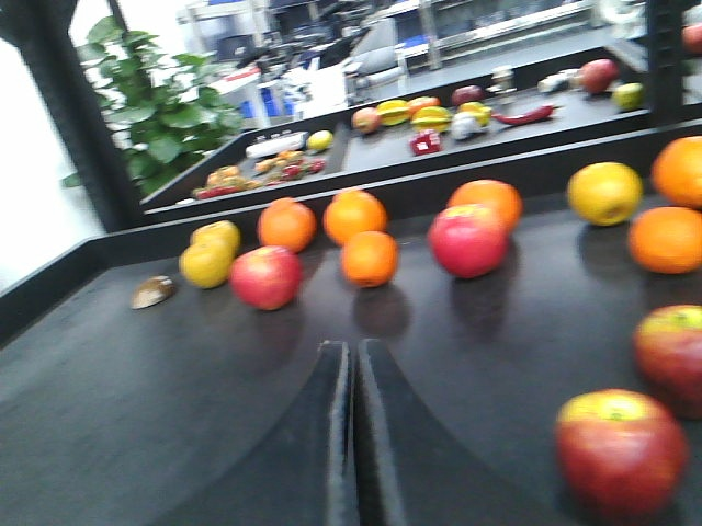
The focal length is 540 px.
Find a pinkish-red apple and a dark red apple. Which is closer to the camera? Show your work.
Pinkish-red apple: at (622, 449), depth ≈ 32.5 cm
Dark red apple: at (264, 274), depth ≈ 73.9 cm
Comparison: 32.5 < 73.9
Closer: pinkish-red apple
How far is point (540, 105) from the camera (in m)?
1.386
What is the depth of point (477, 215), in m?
0.677
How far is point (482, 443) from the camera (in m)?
0.454
